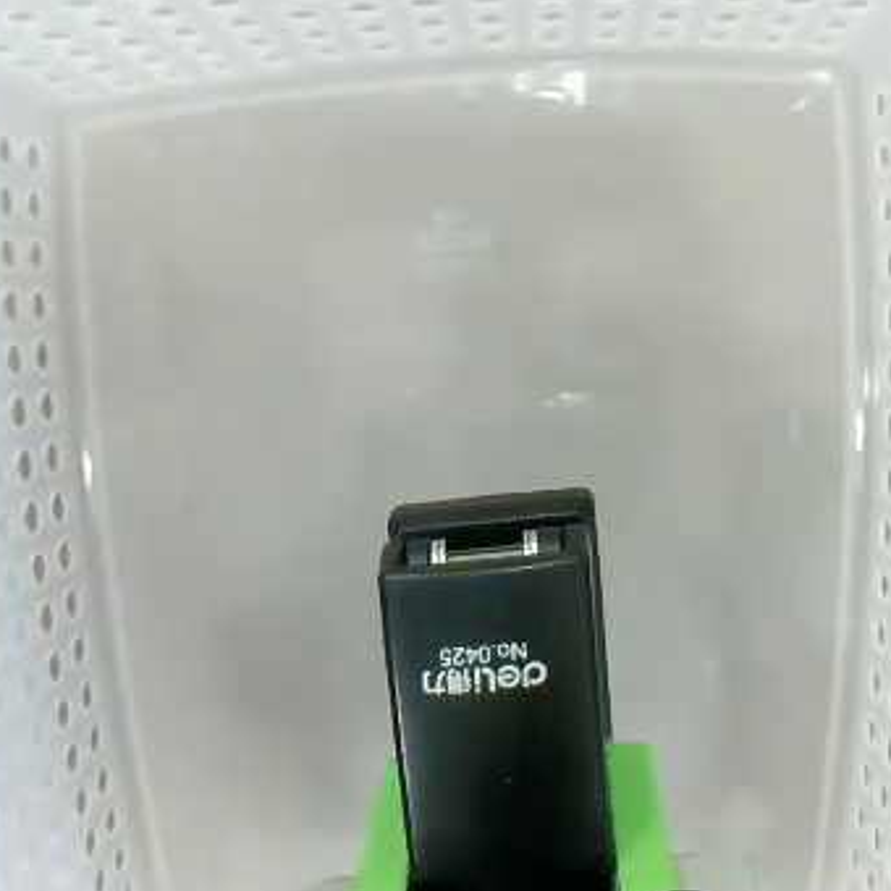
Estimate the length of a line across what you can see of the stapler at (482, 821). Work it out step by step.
Actual span ≈ 2.7 cm
Edges: (401, 827), (611, 812)
Apparent span = √((611 − 401)² + (827 − 812)²) = 211 px
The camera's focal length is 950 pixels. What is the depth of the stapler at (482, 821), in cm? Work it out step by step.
Distance = focal length × actual span ÷ apparent span = 950 × 2.7 ÷ 211 = 12.2 cm
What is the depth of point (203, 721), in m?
0.238
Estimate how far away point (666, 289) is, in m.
0.203
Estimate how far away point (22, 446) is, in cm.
20.0
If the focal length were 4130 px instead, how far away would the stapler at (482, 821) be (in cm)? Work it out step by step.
Distance = focal length × actual span ÷ apparent span = 4130 × 2.7 ÷ 211 = 52.8 cm
